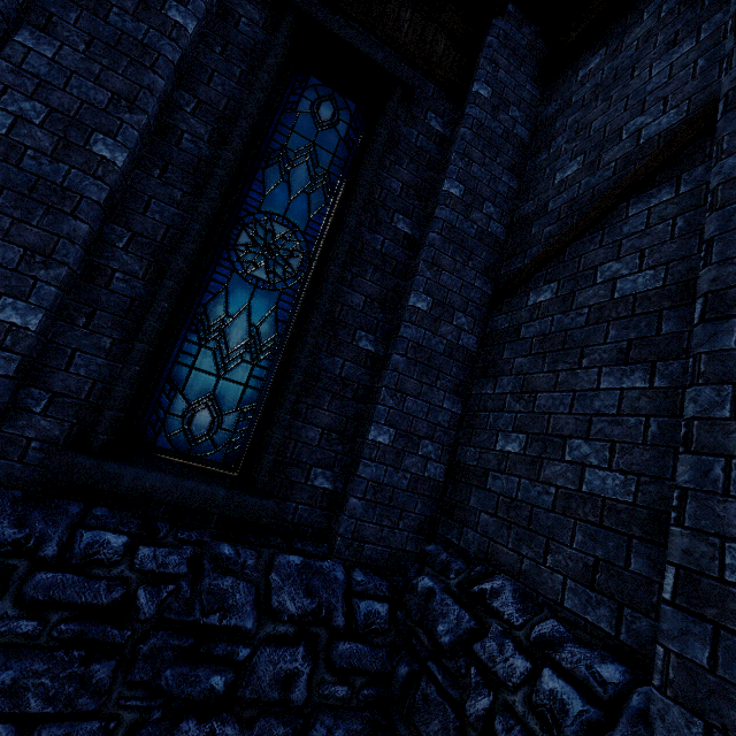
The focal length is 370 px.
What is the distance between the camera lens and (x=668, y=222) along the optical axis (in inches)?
110

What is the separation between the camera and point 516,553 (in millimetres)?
2951

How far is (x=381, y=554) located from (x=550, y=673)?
174 cm

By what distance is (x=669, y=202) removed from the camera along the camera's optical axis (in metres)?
2.84

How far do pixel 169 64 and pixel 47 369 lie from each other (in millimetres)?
2839

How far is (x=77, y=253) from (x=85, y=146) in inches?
33.9

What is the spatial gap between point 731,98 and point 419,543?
420 centimetres

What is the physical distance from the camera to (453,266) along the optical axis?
4207 mm

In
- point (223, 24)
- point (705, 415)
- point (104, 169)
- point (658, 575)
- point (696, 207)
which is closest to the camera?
point (705, 415)

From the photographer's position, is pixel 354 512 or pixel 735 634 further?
pixel 354 512

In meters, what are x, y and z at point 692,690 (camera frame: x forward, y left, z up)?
(1.59, -1.41, -1.40)

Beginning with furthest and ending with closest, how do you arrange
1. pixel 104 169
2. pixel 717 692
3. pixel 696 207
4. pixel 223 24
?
pixel 223 24 > pixel 104 169 > pixel 696 207 > pixel 717 692

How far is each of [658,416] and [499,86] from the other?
460cm

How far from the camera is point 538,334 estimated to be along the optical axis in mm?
3602

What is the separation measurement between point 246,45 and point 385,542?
526cm

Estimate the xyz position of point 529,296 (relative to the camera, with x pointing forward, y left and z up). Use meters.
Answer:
(3.92, -1.72, 0.77)

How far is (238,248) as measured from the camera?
12.8ft

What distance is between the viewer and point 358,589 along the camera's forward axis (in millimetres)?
3225

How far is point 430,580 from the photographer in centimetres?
322

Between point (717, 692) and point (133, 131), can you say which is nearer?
point (717, 692)

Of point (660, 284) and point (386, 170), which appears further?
point (386, 170)

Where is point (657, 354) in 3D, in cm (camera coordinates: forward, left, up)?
(252, -198, 9)

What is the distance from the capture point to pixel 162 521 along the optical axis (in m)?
3.16
